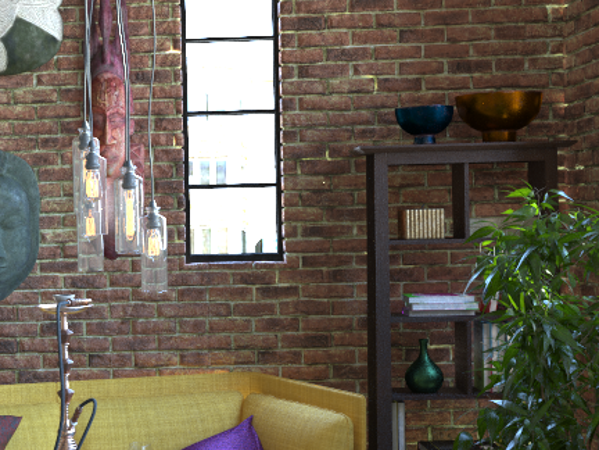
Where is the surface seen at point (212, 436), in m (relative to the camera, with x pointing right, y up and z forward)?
(-0.33, -0.82, 4.72)

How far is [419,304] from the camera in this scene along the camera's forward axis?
4.88 m

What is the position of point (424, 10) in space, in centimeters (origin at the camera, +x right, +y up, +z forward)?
(50, 88, 518)

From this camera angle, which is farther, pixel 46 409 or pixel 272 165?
pixel 272 165

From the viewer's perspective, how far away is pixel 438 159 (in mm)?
4836

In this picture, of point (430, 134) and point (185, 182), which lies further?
point (185, 182)

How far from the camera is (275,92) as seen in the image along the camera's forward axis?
5.20 metres

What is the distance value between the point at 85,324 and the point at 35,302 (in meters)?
0.23

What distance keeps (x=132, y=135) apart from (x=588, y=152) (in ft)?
5.86

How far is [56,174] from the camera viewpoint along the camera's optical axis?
16.5 feet

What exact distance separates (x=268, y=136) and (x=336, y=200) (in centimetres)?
41

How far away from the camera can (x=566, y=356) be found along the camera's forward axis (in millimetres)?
3891

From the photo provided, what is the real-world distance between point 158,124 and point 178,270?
61 cm

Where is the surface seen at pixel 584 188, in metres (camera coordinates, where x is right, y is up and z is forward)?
(1.09, 0.14, 5.00)

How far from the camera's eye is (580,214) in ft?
13.3

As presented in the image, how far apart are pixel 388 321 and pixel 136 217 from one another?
1639 mm

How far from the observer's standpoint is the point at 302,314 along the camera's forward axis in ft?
16.9

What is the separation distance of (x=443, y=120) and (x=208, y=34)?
3.56ft

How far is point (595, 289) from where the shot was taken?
4.91 metres

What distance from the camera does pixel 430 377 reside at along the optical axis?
488 centimetres
